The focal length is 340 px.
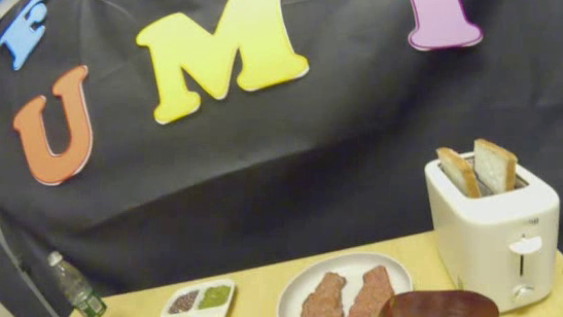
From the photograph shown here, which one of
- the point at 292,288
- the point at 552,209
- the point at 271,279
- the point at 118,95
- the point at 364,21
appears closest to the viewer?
the point at 552,209

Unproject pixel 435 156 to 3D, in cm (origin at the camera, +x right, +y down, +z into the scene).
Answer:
(32.0, -1.5, 65.0)

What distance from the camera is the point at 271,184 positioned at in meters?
0.718

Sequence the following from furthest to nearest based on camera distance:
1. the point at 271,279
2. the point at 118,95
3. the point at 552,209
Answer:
1. the point at 118,95
2. the point at 271,279
3. the point at 552,209

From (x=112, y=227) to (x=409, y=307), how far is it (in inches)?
34.54

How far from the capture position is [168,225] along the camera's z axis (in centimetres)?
76.9

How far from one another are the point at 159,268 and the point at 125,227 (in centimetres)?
15.0

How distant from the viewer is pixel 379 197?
0.686 m

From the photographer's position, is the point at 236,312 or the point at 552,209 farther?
the point at 236,312

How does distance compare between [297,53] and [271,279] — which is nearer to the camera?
[271,279]

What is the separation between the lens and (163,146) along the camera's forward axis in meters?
0.746

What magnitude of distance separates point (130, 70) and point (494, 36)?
0.821m

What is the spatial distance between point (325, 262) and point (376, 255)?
0.088 m

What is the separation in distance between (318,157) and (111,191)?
1.730 ft

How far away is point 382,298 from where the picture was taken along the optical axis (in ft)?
1.271

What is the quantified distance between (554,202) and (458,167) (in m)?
0.122

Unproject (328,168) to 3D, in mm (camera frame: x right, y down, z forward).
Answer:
(99, 23, 694)

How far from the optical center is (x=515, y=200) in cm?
27.6

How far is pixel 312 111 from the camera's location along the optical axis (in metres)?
0.684

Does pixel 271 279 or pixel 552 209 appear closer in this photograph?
pixel 552 209

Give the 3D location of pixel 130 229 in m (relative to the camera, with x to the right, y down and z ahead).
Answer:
(-0.400, 0.169, 0.782)

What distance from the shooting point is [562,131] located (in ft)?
1.840

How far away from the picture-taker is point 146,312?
60.6 cm
